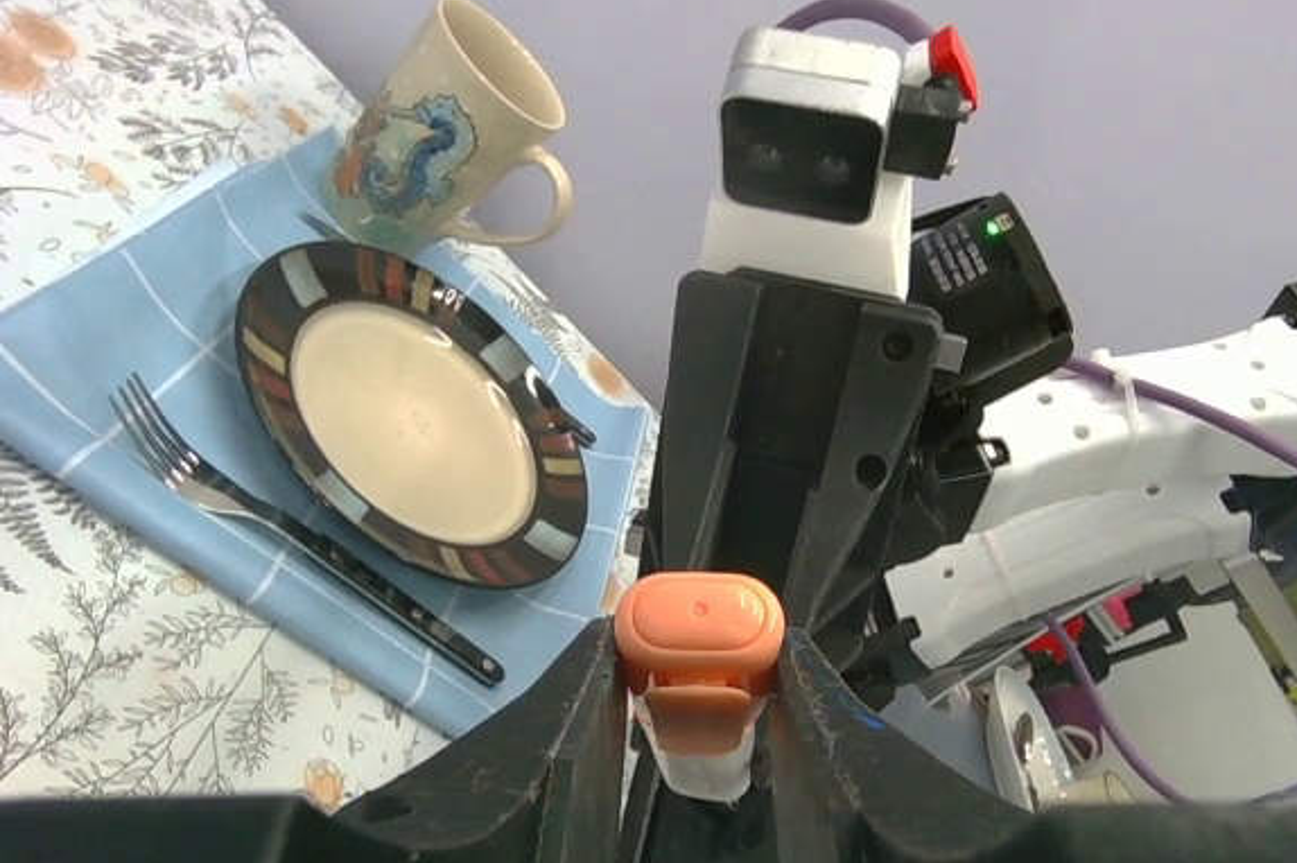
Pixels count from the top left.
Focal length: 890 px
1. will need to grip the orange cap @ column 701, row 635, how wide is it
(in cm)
2.0
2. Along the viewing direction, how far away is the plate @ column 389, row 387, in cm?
49.2
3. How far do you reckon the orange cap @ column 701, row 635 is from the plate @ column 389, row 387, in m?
0.424
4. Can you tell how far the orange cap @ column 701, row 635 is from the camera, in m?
0.118
